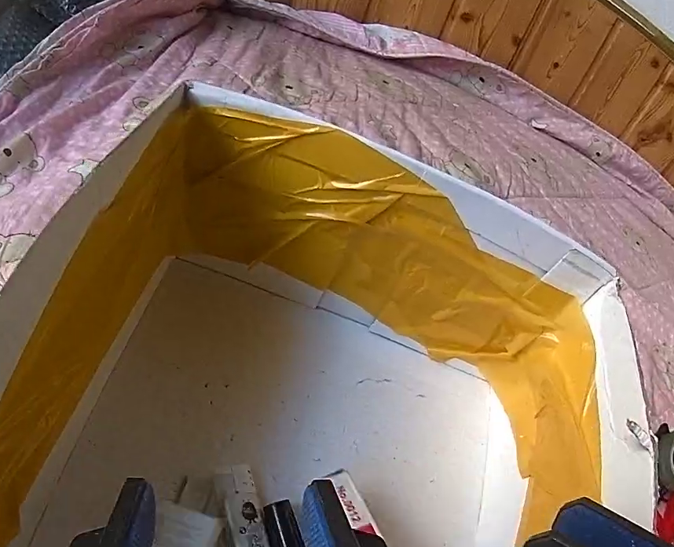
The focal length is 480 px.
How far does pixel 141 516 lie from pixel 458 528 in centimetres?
19.6

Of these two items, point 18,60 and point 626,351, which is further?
point 18,60

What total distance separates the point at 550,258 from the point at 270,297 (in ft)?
0.516

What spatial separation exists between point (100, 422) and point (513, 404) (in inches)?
8.96

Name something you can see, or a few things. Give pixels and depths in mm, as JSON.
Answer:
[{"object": "box", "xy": [385, 189], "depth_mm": 213}]

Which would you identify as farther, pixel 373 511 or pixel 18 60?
pixel 18 60

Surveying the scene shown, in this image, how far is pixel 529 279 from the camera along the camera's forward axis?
23.1 centimetres

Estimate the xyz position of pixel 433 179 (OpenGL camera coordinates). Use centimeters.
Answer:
(4.3, 4.2, -20.6)

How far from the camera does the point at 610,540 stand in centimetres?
10.8

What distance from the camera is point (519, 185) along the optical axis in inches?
18.15

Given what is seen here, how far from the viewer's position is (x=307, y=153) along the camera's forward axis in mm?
208

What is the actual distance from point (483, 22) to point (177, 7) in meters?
0.345

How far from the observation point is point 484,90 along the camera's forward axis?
1.836ft

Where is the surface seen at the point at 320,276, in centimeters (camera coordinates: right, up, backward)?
(-0.9, -0.2, -26.2)

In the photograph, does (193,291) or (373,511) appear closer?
(373,511)

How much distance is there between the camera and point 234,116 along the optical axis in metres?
0.197

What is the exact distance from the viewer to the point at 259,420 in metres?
0.231

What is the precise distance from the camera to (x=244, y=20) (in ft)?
1.652
